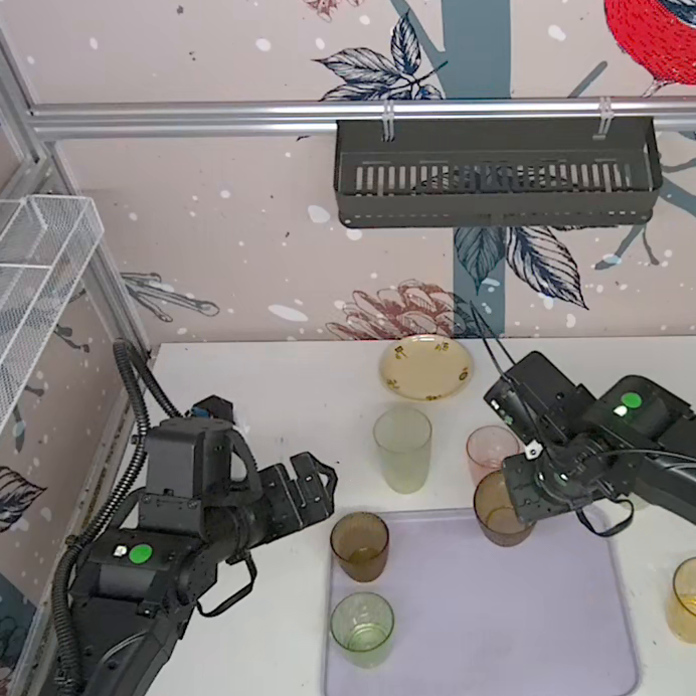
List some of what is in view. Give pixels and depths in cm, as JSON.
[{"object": "small green ribbed cup", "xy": [361, 621], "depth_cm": 90.7}]
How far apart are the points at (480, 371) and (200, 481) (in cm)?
68.1
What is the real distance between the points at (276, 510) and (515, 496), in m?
0.228
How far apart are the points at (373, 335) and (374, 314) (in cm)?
4.3
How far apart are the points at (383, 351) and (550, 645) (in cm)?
55.8
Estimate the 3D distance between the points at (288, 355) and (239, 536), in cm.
66.2
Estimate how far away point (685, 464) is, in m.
0.519
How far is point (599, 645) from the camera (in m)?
0.893
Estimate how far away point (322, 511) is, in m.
0.682
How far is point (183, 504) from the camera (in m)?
0.558
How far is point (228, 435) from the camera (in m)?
0.591
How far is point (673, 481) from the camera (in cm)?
52.2
